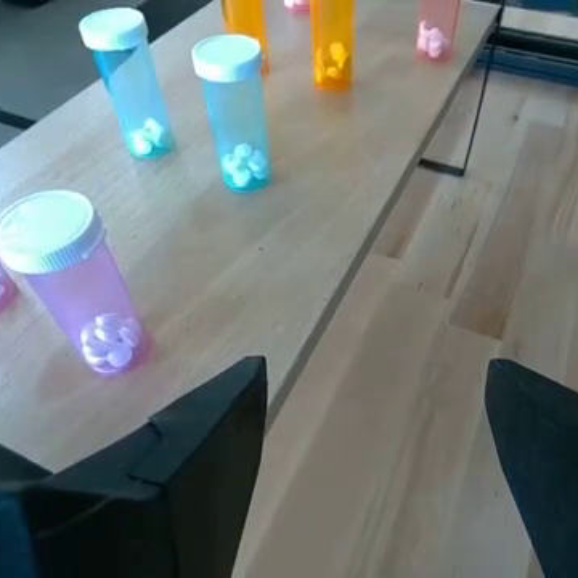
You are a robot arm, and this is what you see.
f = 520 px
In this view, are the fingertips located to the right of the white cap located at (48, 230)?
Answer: yes
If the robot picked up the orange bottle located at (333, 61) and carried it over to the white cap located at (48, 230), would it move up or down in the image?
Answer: down
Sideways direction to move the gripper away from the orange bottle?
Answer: right
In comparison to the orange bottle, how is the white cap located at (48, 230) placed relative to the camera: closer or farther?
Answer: closer
